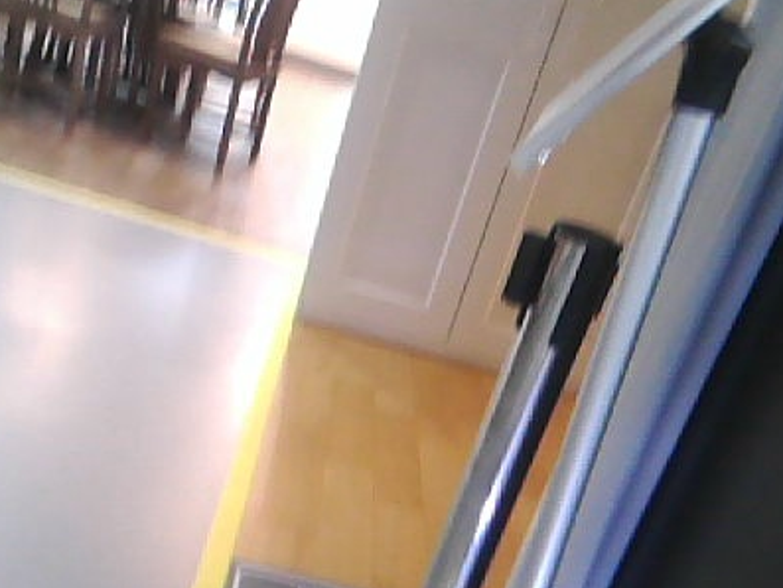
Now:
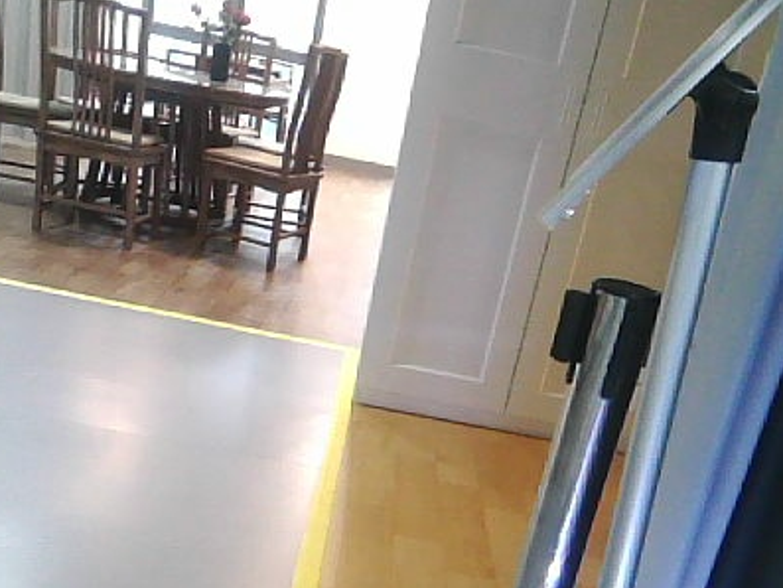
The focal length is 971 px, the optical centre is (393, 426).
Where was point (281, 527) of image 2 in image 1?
[211, 441]
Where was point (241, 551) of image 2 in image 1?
[169, 462]
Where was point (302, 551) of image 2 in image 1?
[232, 467]
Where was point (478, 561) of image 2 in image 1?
[409, 490]
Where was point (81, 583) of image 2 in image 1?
out of view
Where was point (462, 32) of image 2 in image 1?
out of view
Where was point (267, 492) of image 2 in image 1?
[200, 403]
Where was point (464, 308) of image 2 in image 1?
[416, 230]
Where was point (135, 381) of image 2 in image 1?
[68, 275]
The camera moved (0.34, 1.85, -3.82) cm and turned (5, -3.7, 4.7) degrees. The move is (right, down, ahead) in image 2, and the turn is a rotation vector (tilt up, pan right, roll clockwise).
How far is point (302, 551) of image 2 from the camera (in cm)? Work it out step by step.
Same point in image 1: (232, 467)
Lens distortion: small
Without the rotation = (232, 467) rotated by (-5, 3.7, -4.7) degrees = (302, 562)
Parallax in y = 562 - 551 = 11 px
Pixels from centre = 562 - 426 = 136 px
Depth = (focal length * move down - pixels from centre * move ahead) / parallax = (971 * 1.85 - 136 * (-3.82)) / 11 = (1796.35 - (-519.52)) / 11 = 2315.87 / 11 = 210.5 cm
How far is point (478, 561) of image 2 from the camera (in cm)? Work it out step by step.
Same point in image 1: (409, 490)
Lens distortion: small
Without the rotation = (409, 490) rotated by (-5, 3.7, -4.7) degrees = (481, 572)
Parallax in y = 572 - 561 = 11 px
Pixels from centre = 572 - 426 = 146 px
Depth = (focal length * move down - pixels from centre * move ahead) / parallax = (971 * 1.85 - 146 * (-3.82)) / 11 = (1796.35 - (-557.72)) / 11 = 2354.07 / 11 = 214.0 cm
